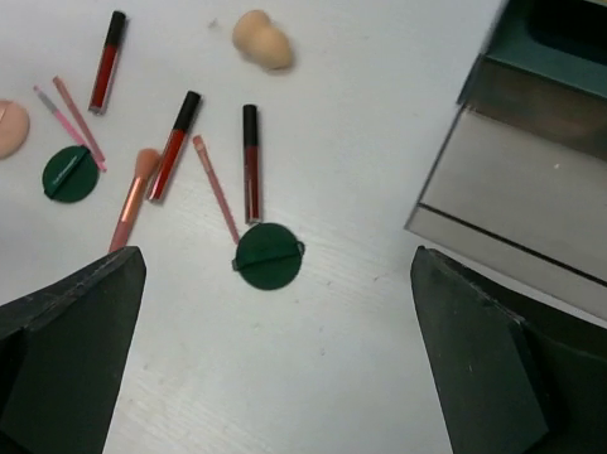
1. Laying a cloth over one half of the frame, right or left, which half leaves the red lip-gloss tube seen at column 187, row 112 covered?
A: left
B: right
A
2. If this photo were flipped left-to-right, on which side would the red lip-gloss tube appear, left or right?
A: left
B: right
B
